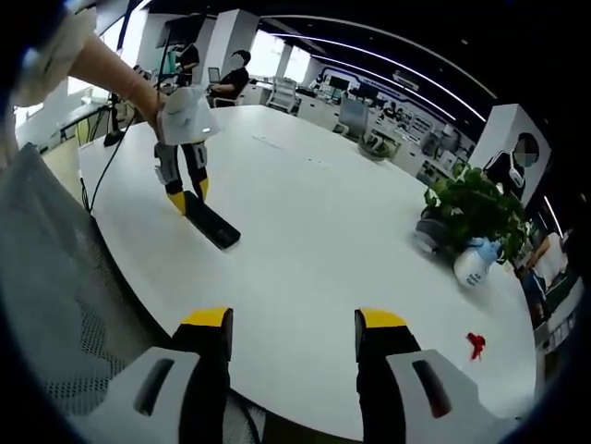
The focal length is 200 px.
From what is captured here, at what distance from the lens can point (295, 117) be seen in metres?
1.112

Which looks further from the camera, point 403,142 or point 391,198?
point 403,142

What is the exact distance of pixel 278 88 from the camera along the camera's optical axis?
8.351 feet

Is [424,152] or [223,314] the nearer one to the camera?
[223,314]

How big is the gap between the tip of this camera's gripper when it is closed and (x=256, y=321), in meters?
0.123

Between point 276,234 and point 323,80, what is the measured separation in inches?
240.42

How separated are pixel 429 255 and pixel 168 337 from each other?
1.870 feet

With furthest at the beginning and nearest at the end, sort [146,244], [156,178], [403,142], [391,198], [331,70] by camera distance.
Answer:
[331,70], [403,142], [391,198], [156,178], [146,244]

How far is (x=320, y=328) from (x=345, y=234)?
8.12 inches

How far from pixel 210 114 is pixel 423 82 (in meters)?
6.246

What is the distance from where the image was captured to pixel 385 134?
234.5 cm

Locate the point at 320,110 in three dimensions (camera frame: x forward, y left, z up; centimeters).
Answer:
(245.1, -38.3, 158.7)

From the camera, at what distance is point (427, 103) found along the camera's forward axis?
12.566 feet

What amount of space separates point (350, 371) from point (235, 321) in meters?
0.159

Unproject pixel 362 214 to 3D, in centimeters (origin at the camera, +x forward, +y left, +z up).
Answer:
(46.3, -17.0, 1.8)

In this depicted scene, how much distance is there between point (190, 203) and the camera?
1.016ft

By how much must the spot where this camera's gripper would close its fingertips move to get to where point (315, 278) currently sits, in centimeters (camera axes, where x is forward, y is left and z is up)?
(15.8, -2.1, -3.2)

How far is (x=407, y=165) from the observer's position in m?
2.206

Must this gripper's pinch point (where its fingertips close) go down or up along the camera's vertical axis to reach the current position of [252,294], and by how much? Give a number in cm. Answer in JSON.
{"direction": "down", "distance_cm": 4.0}

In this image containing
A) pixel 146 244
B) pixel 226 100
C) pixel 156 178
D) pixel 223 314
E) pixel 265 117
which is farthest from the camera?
pixel 226 100

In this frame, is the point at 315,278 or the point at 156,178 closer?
the point at 315,278

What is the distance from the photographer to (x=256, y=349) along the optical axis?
0.611ft

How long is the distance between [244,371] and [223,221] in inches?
8.94

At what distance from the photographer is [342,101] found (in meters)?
1.943

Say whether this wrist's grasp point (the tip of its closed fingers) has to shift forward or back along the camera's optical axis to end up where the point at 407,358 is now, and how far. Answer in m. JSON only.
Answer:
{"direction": "back", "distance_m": 0.072}

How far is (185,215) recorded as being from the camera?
0.979 feet

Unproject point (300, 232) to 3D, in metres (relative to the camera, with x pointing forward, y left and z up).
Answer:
(0.352, -0.012, -0.020)
